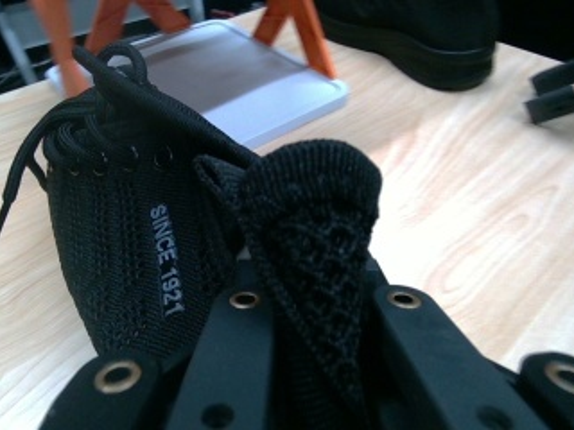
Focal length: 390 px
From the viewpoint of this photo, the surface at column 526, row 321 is 245 mm away.
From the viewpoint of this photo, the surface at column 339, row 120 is 387 mm away.
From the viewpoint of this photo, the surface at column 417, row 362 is 61 mm away.
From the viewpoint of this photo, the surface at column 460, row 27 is 400 mm away.
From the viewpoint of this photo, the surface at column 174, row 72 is 431 mm away.
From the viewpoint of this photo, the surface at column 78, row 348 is 222 mm away.
